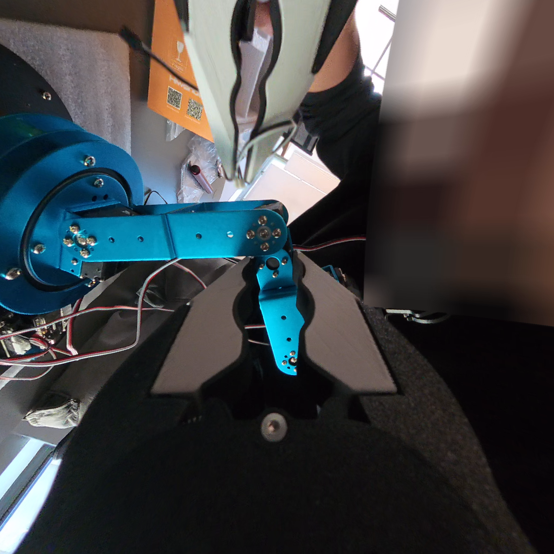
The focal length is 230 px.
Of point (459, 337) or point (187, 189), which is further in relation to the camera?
point (187, 189)

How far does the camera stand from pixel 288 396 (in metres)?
0.212

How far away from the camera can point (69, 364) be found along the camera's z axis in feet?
1.247

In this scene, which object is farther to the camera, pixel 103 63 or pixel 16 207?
pixel 103 63

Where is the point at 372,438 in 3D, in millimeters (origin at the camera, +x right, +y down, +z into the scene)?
(20, 35, 50)

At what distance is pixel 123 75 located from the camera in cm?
22.4

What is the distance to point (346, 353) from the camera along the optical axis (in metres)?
0.073

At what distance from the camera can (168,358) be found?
0.071 metres

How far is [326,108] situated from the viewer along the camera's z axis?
0.308 meters

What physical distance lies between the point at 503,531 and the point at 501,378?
0.566ft

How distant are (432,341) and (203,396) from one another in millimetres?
193

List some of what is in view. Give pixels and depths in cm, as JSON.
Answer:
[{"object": "orange card", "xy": [164, 43], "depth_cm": 23.6}, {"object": "elbow joint", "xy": [263, 233], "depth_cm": 12.5}, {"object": "crumpled plastic bag", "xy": [202, 151], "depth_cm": 47.4}, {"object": "desk", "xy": [155, 155], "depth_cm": 34.1}]

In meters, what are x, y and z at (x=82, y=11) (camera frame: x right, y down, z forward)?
(-0.141, -0.193, 0.169)

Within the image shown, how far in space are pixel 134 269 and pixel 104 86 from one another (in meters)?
0.313

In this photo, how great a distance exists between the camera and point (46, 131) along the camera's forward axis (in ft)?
0.394

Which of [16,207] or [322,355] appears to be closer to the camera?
[322,355]

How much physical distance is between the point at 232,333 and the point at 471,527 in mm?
67

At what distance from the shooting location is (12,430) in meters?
0.325
